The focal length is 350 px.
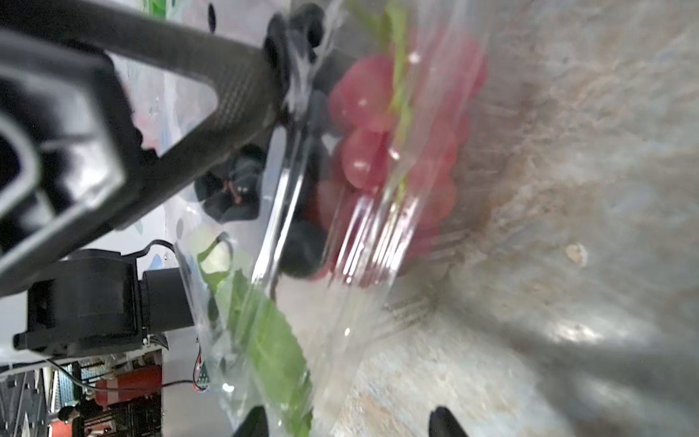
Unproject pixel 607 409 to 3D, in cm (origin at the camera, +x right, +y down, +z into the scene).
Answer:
(7.4, 5.1, 9.6)

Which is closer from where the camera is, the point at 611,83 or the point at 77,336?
the point at 611,83

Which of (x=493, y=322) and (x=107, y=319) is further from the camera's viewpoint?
(x=107, y=319)

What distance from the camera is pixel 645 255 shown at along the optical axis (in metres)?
0.088

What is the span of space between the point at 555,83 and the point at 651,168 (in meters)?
0.036

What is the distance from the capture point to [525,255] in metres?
0.115

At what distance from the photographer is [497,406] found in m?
0.125

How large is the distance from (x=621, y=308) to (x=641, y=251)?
16 mm

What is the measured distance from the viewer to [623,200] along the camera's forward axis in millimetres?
92

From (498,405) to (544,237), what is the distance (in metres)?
0.061

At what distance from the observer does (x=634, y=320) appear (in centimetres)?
9.0

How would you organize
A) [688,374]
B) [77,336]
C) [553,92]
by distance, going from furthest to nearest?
[77,336] → [553,92] → [688,374]

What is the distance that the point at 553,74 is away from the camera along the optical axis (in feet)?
0.349

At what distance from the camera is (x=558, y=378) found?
0.107m

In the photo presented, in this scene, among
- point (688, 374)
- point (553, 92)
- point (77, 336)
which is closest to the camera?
point (688, 374)

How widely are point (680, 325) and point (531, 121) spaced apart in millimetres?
66

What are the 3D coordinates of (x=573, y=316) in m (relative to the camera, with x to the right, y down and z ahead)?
(0.069, 0.028, 0.103)

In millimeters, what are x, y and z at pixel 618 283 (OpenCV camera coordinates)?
(75, 17, 93)

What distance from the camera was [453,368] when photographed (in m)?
0.141

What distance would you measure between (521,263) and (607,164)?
38 mm

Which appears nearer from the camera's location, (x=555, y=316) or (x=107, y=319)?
(x=555, y=316)

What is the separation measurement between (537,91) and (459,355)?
3.76 inches

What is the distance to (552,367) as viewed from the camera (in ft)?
0.355
